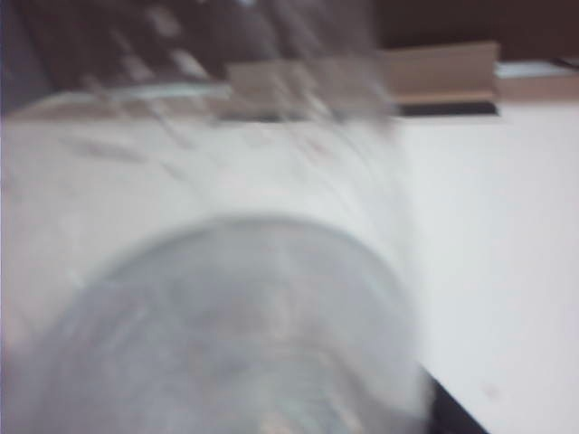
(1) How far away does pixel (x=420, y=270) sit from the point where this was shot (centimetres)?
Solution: 25.8cm
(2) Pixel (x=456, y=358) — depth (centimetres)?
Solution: 20.1cm
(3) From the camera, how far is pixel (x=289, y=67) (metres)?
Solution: 0.594m
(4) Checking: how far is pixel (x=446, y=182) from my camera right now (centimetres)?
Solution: 34.5cm
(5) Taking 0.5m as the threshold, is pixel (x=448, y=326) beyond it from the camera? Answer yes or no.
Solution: No
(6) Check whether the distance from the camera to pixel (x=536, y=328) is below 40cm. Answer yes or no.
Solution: Yes
